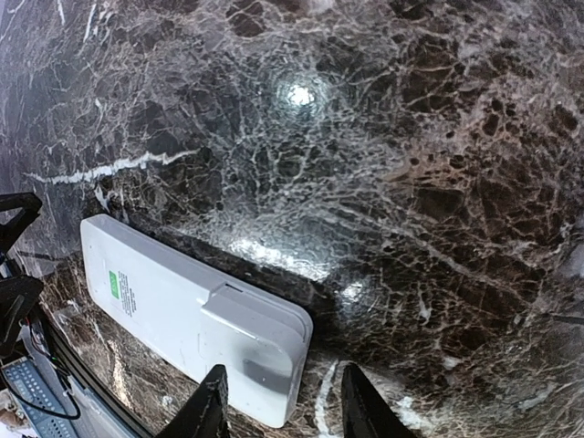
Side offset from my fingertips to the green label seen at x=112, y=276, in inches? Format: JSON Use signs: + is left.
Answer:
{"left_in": 3.4}
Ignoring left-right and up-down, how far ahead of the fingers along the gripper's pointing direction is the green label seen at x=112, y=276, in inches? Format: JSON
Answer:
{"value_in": 2.0}
